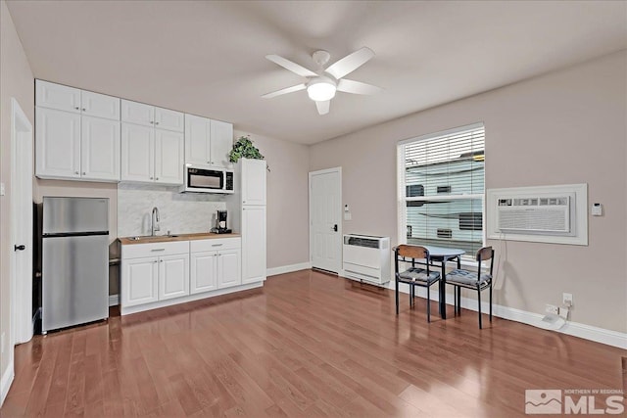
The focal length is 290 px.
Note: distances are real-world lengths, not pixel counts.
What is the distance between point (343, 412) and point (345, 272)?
3511 mm

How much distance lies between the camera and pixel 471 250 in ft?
12.5

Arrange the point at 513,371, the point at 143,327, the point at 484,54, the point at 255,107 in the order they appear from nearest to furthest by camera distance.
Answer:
the point at 513,371
the point at 484,54
the point at 143,327
the point at 255,107

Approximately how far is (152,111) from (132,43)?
1.56m

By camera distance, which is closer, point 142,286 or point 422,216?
point 142,286

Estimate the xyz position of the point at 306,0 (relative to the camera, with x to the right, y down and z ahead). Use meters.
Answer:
(-0.05, -1.47, 2.01)

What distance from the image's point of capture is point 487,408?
1.86 m

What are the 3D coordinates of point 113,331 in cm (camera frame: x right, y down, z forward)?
(-216, 132, 309)

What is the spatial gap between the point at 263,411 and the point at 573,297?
3.18m

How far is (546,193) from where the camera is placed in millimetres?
3080

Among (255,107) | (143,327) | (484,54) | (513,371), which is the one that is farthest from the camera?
(255,107)

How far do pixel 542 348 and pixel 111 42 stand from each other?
15.5ft

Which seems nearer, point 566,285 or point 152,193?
point 566,285

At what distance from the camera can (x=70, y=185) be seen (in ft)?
11.8

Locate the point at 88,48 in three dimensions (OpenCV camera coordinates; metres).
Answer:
(-2.02, -1.45, 2.58)

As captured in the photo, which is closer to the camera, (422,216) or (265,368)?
(265,368)

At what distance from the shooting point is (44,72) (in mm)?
3012

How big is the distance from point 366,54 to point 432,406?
2531 mm

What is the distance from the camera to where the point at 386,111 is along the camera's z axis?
4.20 m

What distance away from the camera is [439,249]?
3834 mm

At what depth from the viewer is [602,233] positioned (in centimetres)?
275

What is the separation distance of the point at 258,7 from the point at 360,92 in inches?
48.3

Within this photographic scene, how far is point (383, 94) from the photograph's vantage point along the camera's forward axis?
3615mm
